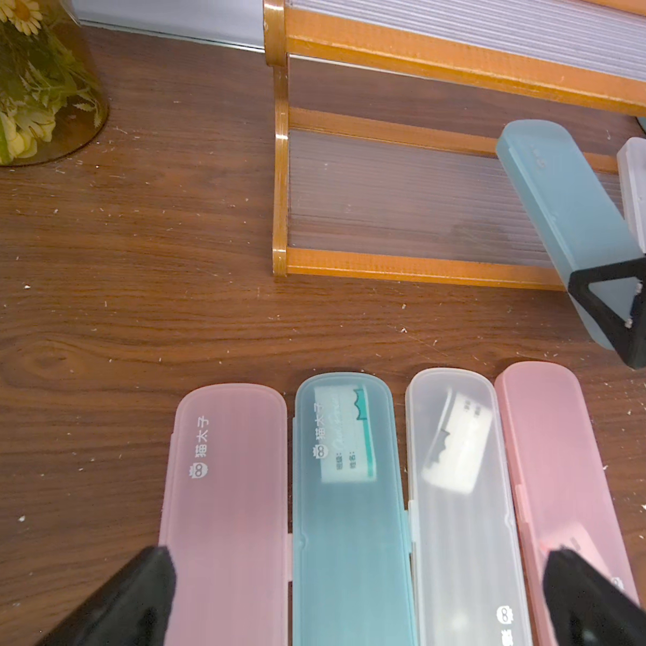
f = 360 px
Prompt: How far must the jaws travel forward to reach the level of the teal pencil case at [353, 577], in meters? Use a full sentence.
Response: The fingertips would draw even with the teal pencil case at [353, 577] after a forward move of 0.082 meters.

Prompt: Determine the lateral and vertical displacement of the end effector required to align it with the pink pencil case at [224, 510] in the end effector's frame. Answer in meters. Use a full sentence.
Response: To center the pink pencil case at [224, 510] on the tool axis, the gripper moves 0.092 meters left and 0.099 meters down.

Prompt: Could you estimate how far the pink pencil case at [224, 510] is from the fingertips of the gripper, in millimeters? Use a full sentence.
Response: Right now, the pink pencil case at [224, 510] is 168 millimeters from the gripper tips.

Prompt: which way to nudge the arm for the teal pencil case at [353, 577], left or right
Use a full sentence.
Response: In the photo, the teal pencil case at [353, 577] is found to the left of the gripper.

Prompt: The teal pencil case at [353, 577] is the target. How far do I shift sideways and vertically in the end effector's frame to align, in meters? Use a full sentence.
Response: Aligning the claw with the teal pencil case at [353, 577] in the gripper's own frame takes 0.010 meters left and 0.134 meters down.

